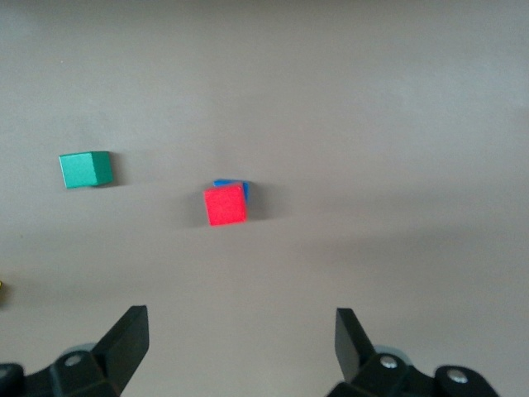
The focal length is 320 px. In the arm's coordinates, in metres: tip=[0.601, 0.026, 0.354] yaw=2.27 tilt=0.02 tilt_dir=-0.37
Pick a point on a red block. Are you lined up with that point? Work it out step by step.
Red block: at (226, 204)
Where the gripper would land: (261, 208)
Gap right in the picture ≈ -0.044 m
Gap up in the picture ≈ 0.021 m
Picture right, in the arm's axes = (cos(yaw), sin(yaw)) = (cos(2.27), sin(2.27)) = (-0.644, 0.765)
Picture up, in the arm's axes = (-sin(yaw), cos(yaw)) = (-0.765, -0.644)
Move = gap right × picture right + gap up × picture up = -0.044 × (-0.644, 0.765) + 0.021 × (-0.765, -0.644) = (0.012, -0.047) m
Target = tip + move = (0.601, 0.026) + (0.012, -0.047) = (0.613, -0.021) m
Distance to move = √(0.012² + (-0.047)²) = 0.049 m
Lined up (within 0.02 m)? 0.049 ≥ 0.02, so no
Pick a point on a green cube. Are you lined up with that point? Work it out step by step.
Green cube: at (85, 169)
Where the gripper would land: (261, 208)
Gap right in the picture ≈ -0.256 m
Gap up in the picture ≈ 0.069 m
Picture right, in the arm's axes = (cos(yaw), sin(yaw)) = (cos(2.27), sin(2.27)) = (-0.644, 0.765)
Picture up, in the arm's axes = (-sin(yaw), cos(yaw)) = (-0.765, -0.644)
Move = gap right × picture right + gap up × picture up = -0.256 × (-0.644, 0.765) + 0.069 × (-0.765, -0.644) = (0.112, -0.240) m
Target = tip + move = (0.601, 0.026) + (0.112, -0.240) = (0.713, -0.214) m
Distance to move = √(0.112² + (-0.240)²) = 0.265 m
Lined up (within 0.02 m)? 0.265 ≥ 0.02, so no
